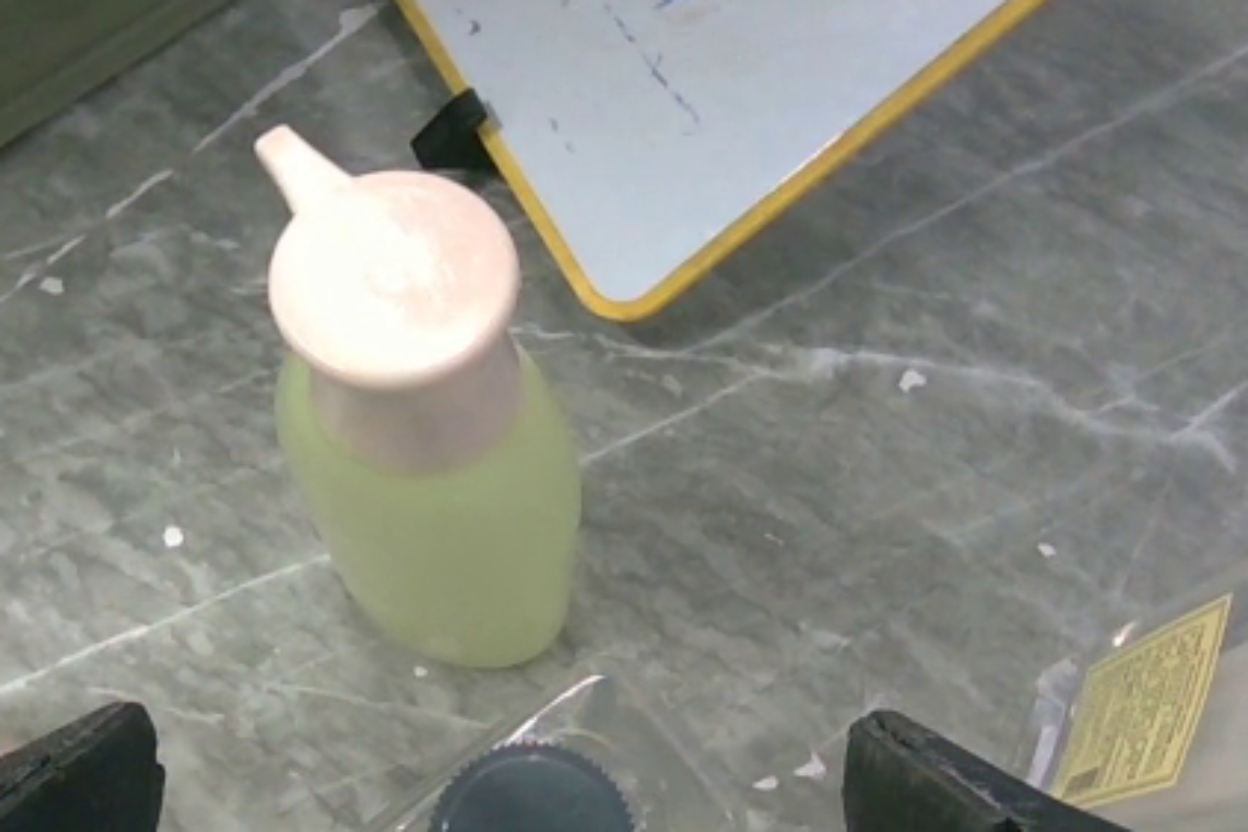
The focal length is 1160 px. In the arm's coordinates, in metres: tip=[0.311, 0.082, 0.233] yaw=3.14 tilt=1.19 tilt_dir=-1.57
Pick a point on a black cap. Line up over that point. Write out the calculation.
Black cap: pixel (532, 827)
Where the gripper would land: (523, 778)
Error right in the picture ≈ 0.001 m
Error up in the picture ≈ -0.008 m
Picture right, in the arm's axes = (cos(yaw), sin(yaw)) = (cos(3.14), sin(3.14)) = (-1.000, 0.002)
Picture up, in the arm's axes = (-sin(yaw), cos(yaw)) = (-0.002, -1.000)
Move = error right × picture right + error up × picture up = 0.001 × (-1.000, 0.002) + (-0.008) × (-0.002, -1.000) = (-0.001, 0.008) m
Goal = tip + move = (0.311, 0.082) + (-0.001, 0.008) = (0.310, 0.090) m
Distance to move = √((-0.001)² + 0.008²) = 0.008 m
Lined up to begin with (within 0.02 m)? 0.008 < 0.02, so yes
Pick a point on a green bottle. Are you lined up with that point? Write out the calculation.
Green bottle: pixel (426, 444)
Where the gripper would land: (523, 778)
Error right in the picture ≈ -0.022 m
Error up in the picture ≈ 0.074 m
Picture right, in the arm's axes = (cos(yaw), sin(yaw)) = (cos(3.14), sin(3.14)) = (-1.000, 0.002)
Picture up, in the arm's axes = (-sin(yaw), cos(yaw)) = (-0.002, -1.000)
Move = error right × picture right + error up × picture up = -0.022 × (-1.000, 0.002) + 0.074 × (-0.002, -1.000) = (0.022, -0.074) m
Goal = tip + move = (0.311, 0.082) + (0.022, -0.074) = (0.333, 0.008) m
Distance to move = √(0.022² + (-0.074)²) = 0.077 m
Lined up (within 0.02 m)? 0.077 ≥ 0.02, so no
